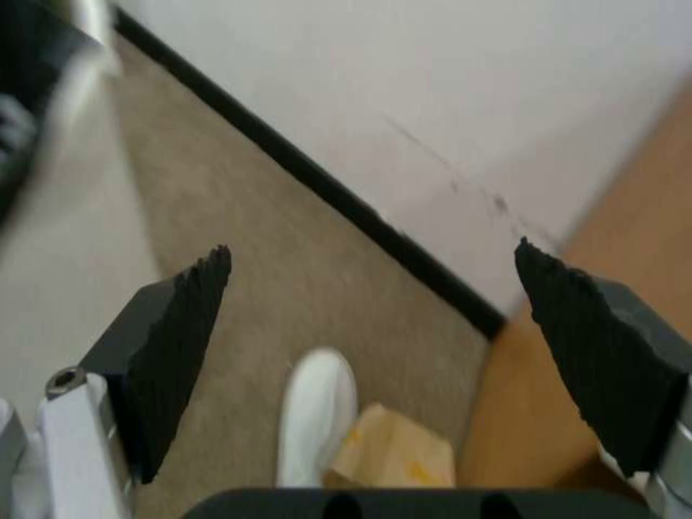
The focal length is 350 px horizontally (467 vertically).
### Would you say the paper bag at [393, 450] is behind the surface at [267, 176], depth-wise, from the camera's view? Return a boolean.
false

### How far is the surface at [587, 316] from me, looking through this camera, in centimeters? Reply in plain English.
The range from the camera to the surface at [587, 316] is 9.4cm.

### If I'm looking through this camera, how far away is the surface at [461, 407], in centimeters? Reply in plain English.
From where the picture was taken, the surface at [461, 407] is about 62.1cm away.

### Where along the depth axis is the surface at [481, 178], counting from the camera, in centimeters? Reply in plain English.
The surface at [481, 178] has a depth from the camera of 58.4cm.

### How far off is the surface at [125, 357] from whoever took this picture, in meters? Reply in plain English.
The z-distance from the camera to the surface at [125, 357] is 0.072m.

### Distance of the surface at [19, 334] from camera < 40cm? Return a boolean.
false

